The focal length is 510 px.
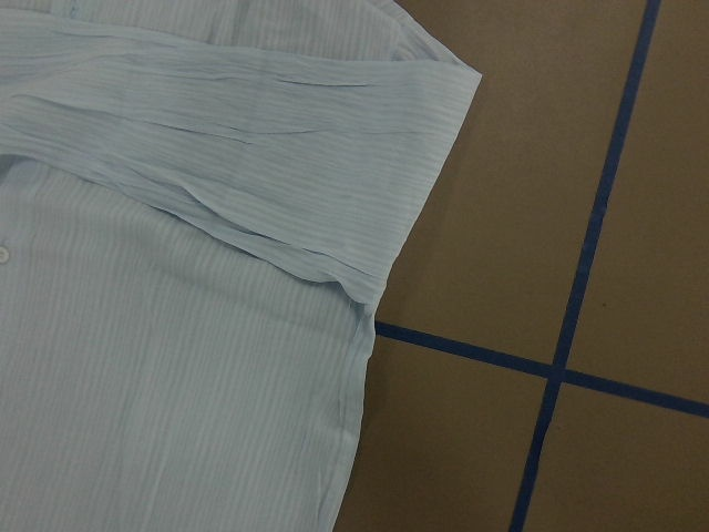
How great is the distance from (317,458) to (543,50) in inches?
13.43

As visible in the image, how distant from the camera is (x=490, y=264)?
37.5 centimetres

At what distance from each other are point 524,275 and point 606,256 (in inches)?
2.42

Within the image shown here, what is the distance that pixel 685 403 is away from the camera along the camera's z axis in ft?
1.224

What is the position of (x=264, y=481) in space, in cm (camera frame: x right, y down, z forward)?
(-6.7, 15.8, 37.3)

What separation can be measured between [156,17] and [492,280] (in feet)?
1.031

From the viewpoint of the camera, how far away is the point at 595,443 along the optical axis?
37.3cm

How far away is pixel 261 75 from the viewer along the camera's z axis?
375 millimetres

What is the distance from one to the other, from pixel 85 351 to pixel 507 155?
13.41 inches

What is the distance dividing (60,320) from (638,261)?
1.393 feet

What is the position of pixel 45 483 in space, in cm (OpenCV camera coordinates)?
(-22.7, 16.1, 37.3)

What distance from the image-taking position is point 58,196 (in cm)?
36.8

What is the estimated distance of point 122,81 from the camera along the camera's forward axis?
374 millimetres

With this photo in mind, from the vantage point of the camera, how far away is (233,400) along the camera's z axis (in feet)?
1.224

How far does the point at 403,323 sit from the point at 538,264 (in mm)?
108

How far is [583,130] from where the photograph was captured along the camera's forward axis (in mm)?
376

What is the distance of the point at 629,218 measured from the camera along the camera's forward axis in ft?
1.228

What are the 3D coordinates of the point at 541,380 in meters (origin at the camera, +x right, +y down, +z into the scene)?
(0.135, 0.085, 0.374)
